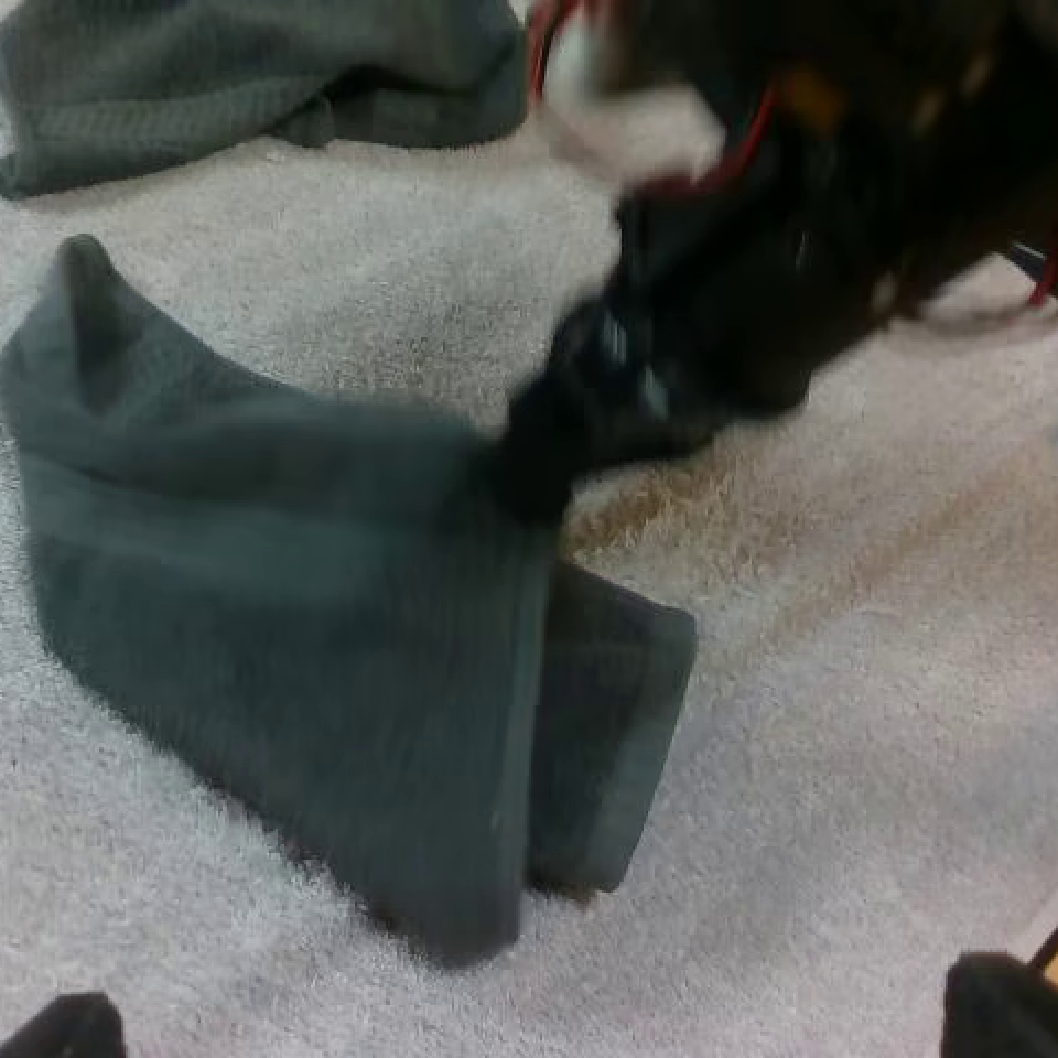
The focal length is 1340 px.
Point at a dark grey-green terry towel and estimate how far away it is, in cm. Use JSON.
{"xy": [283, 578], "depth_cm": 39.0}
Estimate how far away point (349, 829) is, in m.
0.36
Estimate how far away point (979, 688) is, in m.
0.44
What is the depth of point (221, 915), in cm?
33.1
